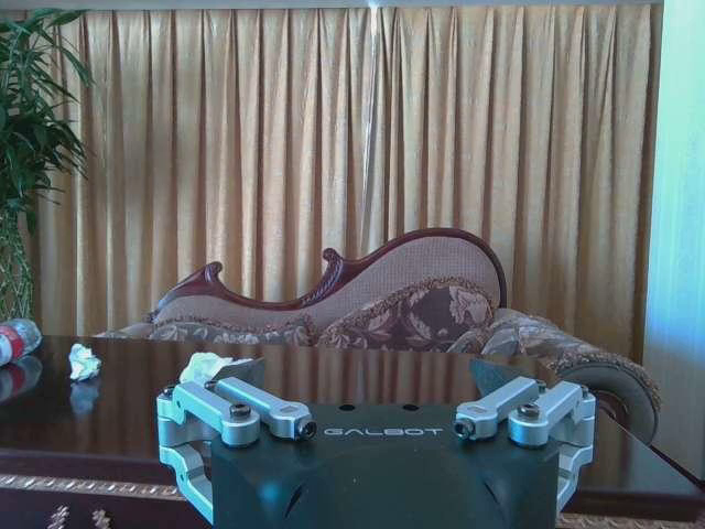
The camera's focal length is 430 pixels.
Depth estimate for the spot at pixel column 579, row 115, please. around 243.4 cm
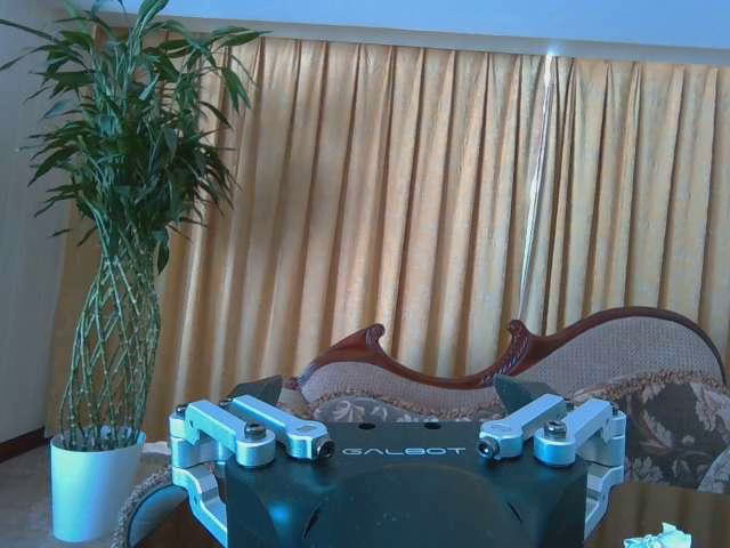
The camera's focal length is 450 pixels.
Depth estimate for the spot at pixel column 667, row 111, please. around 231.2 cm
